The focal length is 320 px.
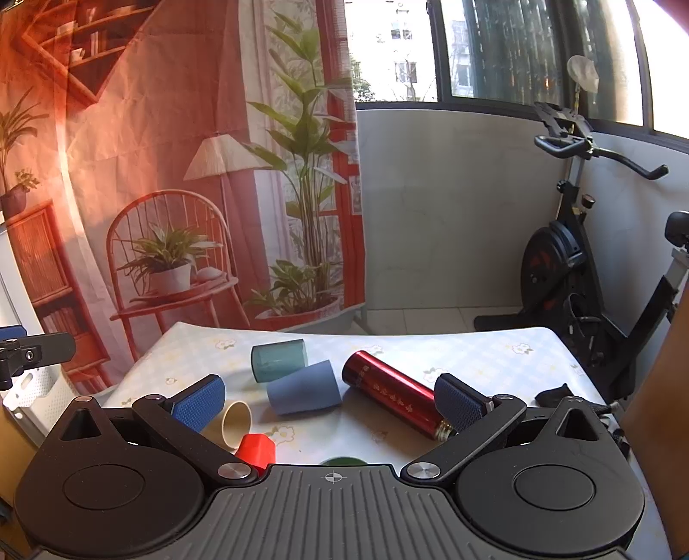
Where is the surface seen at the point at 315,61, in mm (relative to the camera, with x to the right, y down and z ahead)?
(-47, -810, 870)

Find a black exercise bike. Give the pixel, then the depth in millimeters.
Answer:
(577, 276), 916 millimeters

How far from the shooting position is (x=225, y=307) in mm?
1103

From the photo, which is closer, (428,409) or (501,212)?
(428,409)

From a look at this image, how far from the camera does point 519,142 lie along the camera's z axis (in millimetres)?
1179

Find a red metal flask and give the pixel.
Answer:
(392,394)

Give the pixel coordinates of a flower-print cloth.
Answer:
[474, 358]

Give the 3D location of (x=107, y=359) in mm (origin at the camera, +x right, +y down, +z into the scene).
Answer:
(-793, 211, 934)

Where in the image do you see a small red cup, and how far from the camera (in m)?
(256, 450), 0.370 m

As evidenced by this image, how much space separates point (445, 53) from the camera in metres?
1.128

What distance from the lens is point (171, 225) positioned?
35.41 inches

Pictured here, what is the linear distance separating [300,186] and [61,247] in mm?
827

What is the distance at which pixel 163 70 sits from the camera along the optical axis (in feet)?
2.216

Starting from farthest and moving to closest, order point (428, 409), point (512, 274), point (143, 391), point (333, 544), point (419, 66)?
point (512, 274)
point (419, 66)
point (143, 391)
point (428, 409)
point (333, 544)

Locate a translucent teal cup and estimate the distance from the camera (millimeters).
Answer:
(278, 360), 531 millimeters

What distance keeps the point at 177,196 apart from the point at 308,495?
1.006 metres

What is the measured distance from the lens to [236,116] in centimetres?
85.0

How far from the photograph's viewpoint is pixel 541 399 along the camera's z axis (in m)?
0.428

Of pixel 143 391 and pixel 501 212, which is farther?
pixel 501 212

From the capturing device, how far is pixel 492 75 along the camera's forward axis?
3.901 ft

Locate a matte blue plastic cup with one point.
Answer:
(304, 394)

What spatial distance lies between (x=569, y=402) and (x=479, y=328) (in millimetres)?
1501

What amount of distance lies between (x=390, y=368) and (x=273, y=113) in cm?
86.3
